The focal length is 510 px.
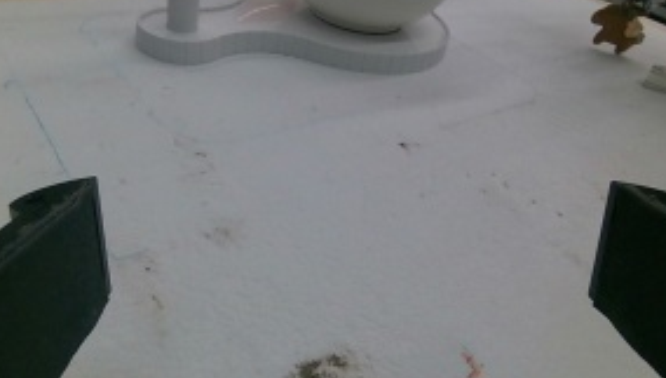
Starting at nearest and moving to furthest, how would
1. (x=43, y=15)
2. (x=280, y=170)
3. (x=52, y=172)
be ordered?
(x=52, y=172) → (x=280, y=170) → (x=43, y=15)

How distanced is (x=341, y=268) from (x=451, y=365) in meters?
0.054

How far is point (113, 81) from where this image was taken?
0.282 m

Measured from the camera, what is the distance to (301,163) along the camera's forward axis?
25.9 cm

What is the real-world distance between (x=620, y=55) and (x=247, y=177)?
42.8cm

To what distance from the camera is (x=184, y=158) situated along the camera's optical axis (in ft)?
0.795

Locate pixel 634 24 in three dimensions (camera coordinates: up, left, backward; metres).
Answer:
(0.153, -0.279, -0.486)

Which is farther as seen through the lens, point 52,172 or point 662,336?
point 52,172

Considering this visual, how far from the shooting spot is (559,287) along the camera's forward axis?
0.228 metres

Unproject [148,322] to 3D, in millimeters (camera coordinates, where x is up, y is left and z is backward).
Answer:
(-45, 63, -171)

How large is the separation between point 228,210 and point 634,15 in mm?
446

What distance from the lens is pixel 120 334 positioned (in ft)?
0.541

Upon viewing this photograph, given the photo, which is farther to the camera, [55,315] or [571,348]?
[571,348]

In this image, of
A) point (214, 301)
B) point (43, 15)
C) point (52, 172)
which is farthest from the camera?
point (43, 15)

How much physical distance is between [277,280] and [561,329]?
11.4 centimetres

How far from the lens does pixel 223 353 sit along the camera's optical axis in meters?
0.168

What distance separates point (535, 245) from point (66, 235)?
0.221m

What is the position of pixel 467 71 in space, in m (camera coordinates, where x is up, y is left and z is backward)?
(0.090, -0.102, -0.394)

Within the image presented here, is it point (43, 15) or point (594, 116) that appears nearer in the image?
point (43, 15)

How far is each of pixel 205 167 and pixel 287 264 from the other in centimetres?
6.8

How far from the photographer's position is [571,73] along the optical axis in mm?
434

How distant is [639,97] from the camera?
424mm

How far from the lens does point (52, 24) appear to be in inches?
12.60
